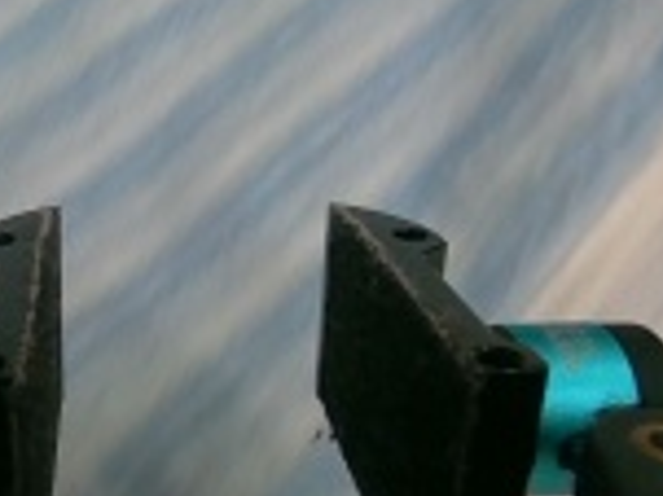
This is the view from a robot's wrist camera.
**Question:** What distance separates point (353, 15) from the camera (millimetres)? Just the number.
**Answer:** 189

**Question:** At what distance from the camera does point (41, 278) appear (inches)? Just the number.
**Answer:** 3.4

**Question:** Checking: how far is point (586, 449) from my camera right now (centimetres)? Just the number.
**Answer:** 7.7

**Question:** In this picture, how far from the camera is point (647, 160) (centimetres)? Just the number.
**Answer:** 17.7

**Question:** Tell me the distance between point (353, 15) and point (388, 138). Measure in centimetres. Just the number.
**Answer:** 3.0

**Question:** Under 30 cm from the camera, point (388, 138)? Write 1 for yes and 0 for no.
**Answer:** 1

